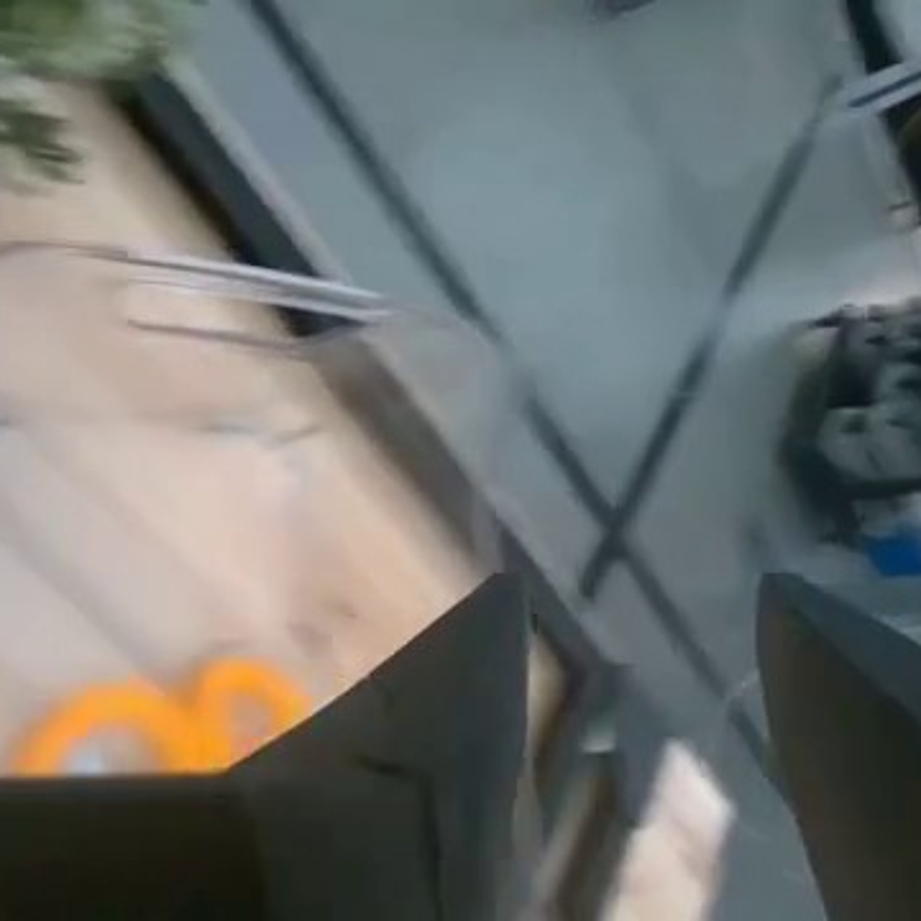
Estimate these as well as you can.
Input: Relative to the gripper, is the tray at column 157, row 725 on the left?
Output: yep
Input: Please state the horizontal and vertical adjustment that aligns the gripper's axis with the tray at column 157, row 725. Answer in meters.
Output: left: 0.144 m, down: 0.116 m
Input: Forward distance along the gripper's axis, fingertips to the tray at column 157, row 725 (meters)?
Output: 0.124 m
